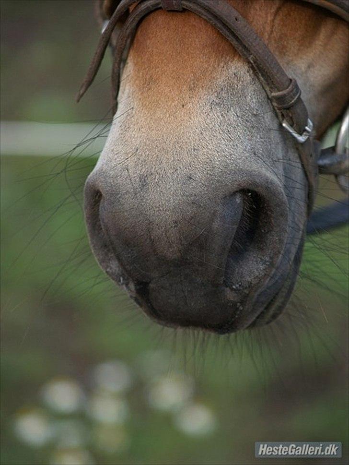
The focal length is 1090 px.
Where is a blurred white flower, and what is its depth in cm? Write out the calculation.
Pixel: (170, 392)
Endpoints: (148, 400), (193, 383)
Apparent span = √((193 - 148)² + (400 - 383)²) = 48 px
Physical span ≈ 4.6 cm
Distance from the camera = focal length × physical span / apparent span = 1090 × 4.6 / 48 = 104.5 cm
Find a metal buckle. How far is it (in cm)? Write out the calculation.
Pixel: (296, 134)
Endpoints: (283, 126), (310, 132)
Apparent span = √((310 - 283)² + (132 - 126)²) = 28 px
Physical span ≈ 1.6 cm
Distance from the camera = focal length × physical span / apparent span = 1090 × 1.6 / 28 = 62.3 cm
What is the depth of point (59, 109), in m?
1.39
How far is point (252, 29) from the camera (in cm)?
58.9
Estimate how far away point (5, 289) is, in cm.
116.7
